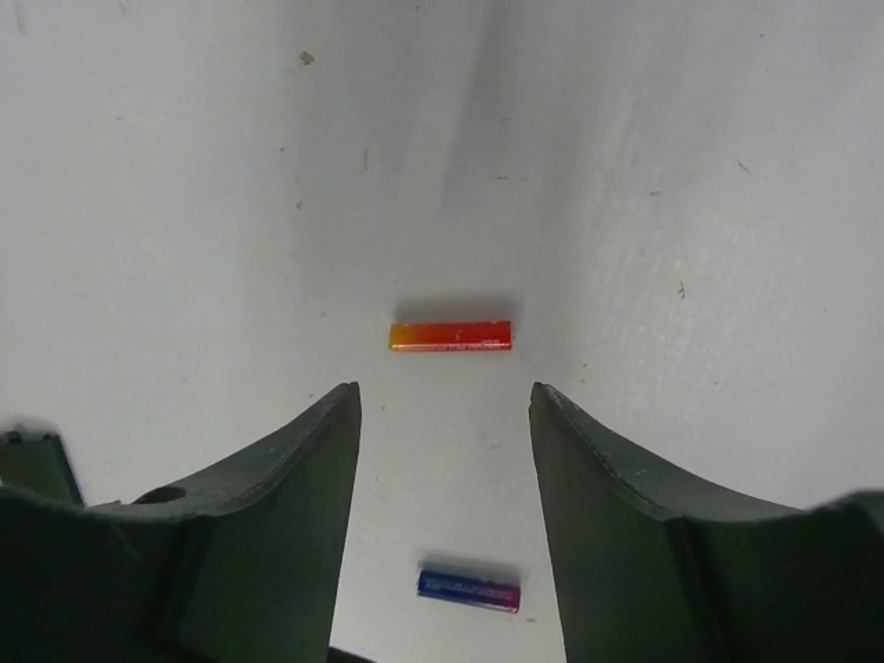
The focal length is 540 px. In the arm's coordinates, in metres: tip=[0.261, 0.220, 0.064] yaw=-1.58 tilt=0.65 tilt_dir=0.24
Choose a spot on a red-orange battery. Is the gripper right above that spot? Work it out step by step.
Red-orange battery: pixel (431, 337)
Where the gripper would land: (466, 353)
Offset right in the image ≈ -0.013 m
Offset up in the image ≈ 0.005 m
Image right, in the arm's axes = (cos(yaw), sin(yaw)) = (cos(-1.58), sin(-1.58)) = (-0.009, -1.000)
Image up, in the arm's axes = (-sin(yaw), cos(yaw)) = (1.000, -0.009)
Move = offset right * image right + offset up * image up = -0.013 * (-0.009, -1.000) + 0.005 * (1.000, -0.009) = (0.005, 0.013) m
Target = tip + move = (0.261, 0.220) + (0.005, 0.013) = (0.266, 0.233) m
Distance to move = sqrt(0.005^2 + 0.013^2) = 0.014 m
Lined up (within 0.02 m)? 0.014 < 0.02, so yes
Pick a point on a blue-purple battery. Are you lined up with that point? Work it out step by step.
Blue-purple battery: pixel (437, 586)
Where the gripper would land: (466, 353)
Offset right in the image ≈ -0.014 m
Offset up in the image ≈ -0.106 m
Image right, in the arm's axes = (cos(yaw), sin(yaw)) = (cos(-1.58), sin(-1.58)) = (-0.009, -1.000)
Image up, in the arm's axes = (-sin(yaw), cos(yaw)) = (1.000, -0.009)
Move = offset right * image right + offset up * image up = -0.014 * (-0.009, -1.000) + (-0.106) * (1.000, -0.009) = (-0.106, 0.015) m
Target = tip + move = (0.261, 0.220) + (-0.106, 0.015) = (0.155, 0.235) m
Distance to move = sqrt((-0.106)^2 + 0.015^2) = 0.107 m
Lined up (within 0.02 m)? 0.107 >= 0.02, so no
